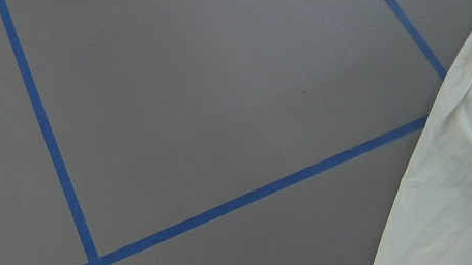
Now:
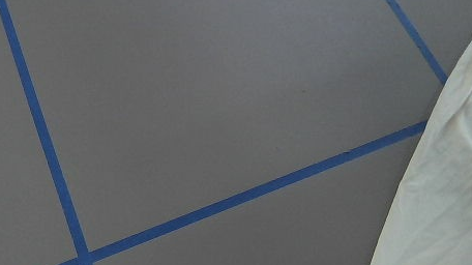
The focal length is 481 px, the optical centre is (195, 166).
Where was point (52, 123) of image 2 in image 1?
[59, 133]
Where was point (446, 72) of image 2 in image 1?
[445, 67]
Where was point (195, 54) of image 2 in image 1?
[196, 59]
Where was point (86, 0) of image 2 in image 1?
[88, 11]
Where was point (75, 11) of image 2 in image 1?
[77, 23]
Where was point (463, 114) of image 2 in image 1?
[463, 108]
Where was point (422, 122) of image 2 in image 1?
[423, 118]
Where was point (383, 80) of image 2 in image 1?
[382, 77]
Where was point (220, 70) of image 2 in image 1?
[221, 75]
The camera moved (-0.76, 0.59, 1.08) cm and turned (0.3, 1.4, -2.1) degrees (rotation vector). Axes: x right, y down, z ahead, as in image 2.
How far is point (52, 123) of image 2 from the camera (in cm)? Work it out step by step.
In image 1: (59, 133)
Lens distortion: small
With the camera's turn undone = (59, 133) rotated by (-0.3, -1.4, 2.1) degrees = (48, 130)
Shift in y = 130 − 123 = 7 px, too small to triangulate
Estimated depth ≈ 47.4 cm
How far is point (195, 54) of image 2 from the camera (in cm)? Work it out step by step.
In image 1: (196, 59)
Lens distortion: small
With the camera's turn undone = (196, 59) rotated by (-0.3, -1.4, 2.1) degrees = (188, 62)
Shift in y = 62 − 54 = 8 px, too small to triangulate
Estimated depth ≈ 50.5 cm
